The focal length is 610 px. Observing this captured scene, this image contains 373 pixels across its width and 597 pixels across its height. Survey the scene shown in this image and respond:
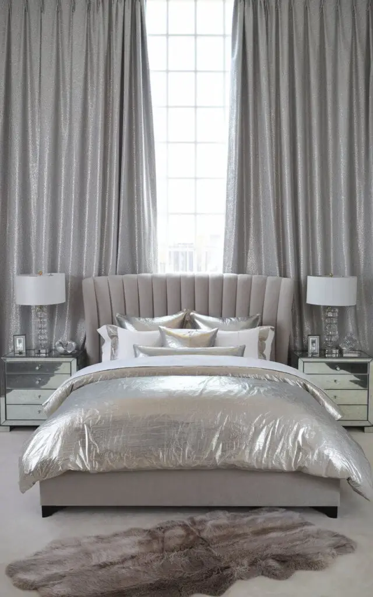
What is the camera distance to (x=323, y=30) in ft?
16.6

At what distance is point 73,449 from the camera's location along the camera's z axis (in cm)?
307

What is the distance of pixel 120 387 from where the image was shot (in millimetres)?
3420

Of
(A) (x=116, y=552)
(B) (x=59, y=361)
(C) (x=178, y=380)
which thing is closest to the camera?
(A) (x=116, y=552)

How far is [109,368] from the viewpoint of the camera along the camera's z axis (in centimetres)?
376

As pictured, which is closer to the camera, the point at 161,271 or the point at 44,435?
the point at 44,435

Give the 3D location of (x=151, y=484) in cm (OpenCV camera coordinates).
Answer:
(-18, 96, 314)

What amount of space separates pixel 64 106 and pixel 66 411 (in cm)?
291

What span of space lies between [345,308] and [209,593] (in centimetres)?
320

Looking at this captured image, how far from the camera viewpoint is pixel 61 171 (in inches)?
202

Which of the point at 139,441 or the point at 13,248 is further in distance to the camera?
the point at 13,248

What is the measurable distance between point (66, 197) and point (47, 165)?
1.00ft

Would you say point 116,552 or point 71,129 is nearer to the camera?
point 116,552

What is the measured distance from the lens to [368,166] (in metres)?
5.11

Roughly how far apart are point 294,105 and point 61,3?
2101 mm

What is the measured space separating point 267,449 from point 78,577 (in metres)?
1.08

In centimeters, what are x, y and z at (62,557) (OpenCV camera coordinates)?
(-56, 116, 273)

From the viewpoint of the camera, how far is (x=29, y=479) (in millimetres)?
3051

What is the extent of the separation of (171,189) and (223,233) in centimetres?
60

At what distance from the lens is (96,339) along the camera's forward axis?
4.98 meters

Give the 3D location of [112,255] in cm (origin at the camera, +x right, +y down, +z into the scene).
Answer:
(-62, -36, 512)

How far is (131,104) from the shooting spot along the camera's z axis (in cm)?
511

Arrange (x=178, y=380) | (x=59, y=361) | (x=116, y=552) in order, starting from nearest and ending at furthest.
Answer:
1. (x=116, y=552)
2. (x=178, y=380)
3. (x=59, y=361)
